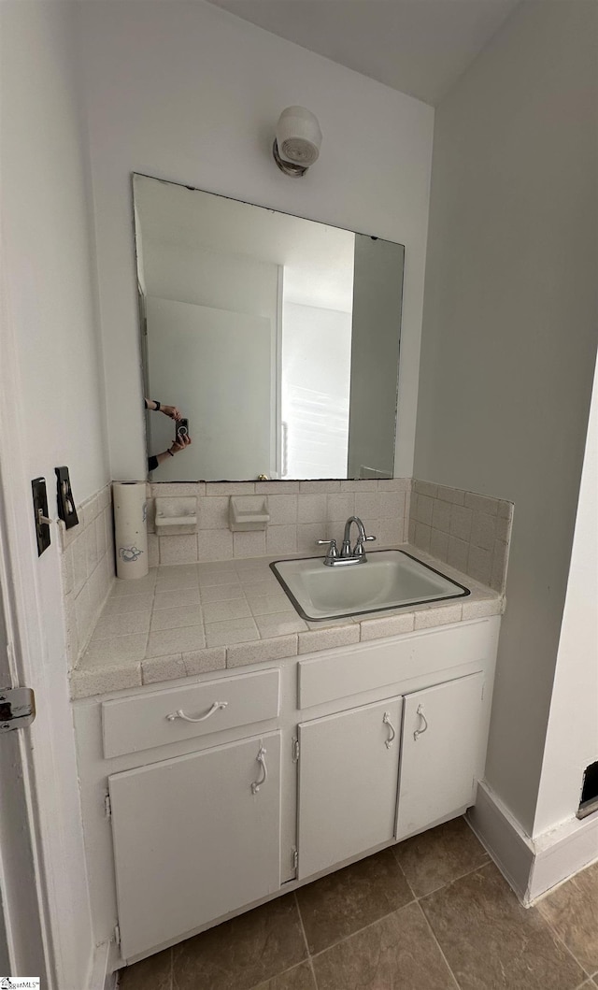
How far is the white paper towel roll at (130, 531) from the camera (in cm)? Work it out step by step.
Endpoints: (129, 481), (130, 581)
Physical size ≈ 30.9 cm
Size in the image = √((130 - 129)² + (581 - 481)²) = 100 px
Focal length ≈ 370 px
Distance = focal length · physical size / size in the image = 370 · 30.9 / 100 = 114.3 cm
